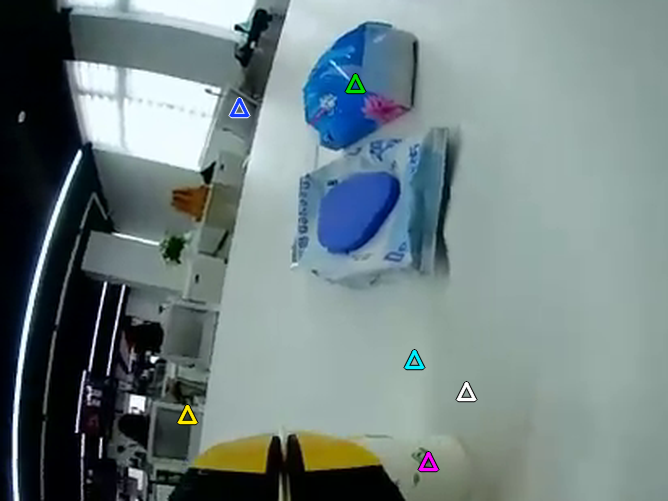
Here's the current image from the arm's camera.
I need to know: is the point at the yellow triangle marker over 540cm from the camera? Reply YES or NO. NO
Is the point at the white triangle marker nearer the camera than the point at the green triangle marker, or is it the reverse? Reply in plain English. The point at the white triangle marker is in front.
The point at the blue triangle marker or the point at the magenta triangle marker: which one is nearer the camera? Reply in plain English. the point at the magenta triangle marker
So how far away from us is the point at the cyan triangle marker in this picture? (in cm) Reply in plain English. 21.8cm or so.
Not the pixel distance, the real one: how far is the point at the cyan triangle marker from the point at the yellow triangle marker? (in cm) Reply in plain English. Close to 313.8cm.
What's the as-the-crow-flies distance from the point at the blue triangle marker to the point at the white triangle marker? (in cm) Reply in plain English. Straight line: 318.6cm.
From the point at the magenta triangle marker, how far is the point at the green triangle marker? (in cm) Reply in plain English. I'd say 29.0cm.
